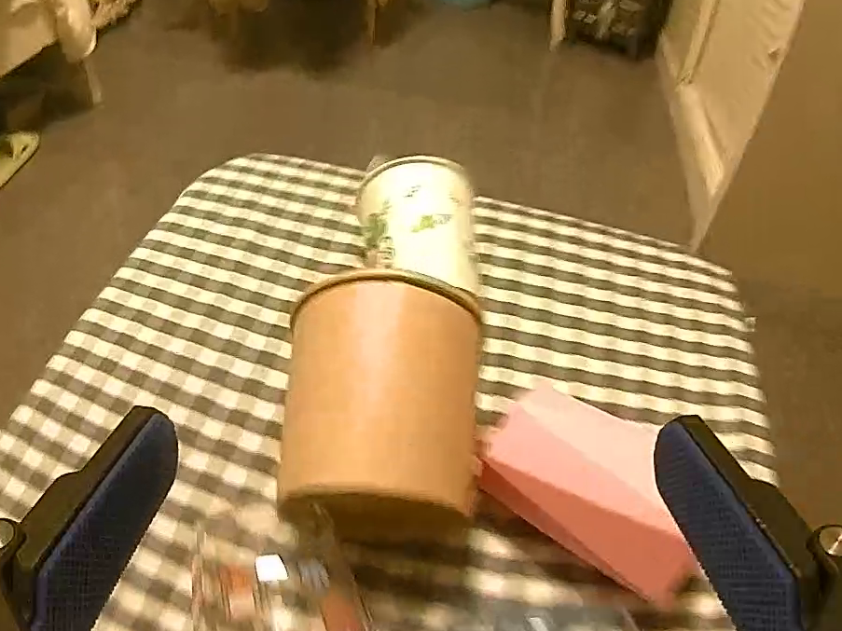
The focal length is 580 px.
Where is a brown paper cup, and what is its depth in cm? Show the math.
Location: (384, 356)
Endpoints: (285, 401), (473, 408)
Size in the image = √((473 - 285)² + (408 - 401)²) = 188 px
True size ≈ 6.9 cm
Distance = focal length × true size / size in the image = 580 × 6.9 / 188 = 21.3 cm
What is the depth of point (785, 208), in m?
1.02
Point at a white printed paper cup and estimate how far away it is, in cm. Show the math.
Location: (410, 200)
Endpoints: (362, 233), (472, 225)
Size in the image = √((472 - 362)² + (233 - 225)²) = 110 px
True size ≈ 5.7 cm
Distance = focal length × true size / size in the image = 580 × 5.7 / 110 = 30.1 cm
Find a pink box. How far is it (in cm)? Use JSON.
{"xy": [566, 466], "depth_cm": 20.0}
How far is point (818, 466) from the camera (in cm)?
77.5
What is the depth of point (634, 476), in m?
0.19
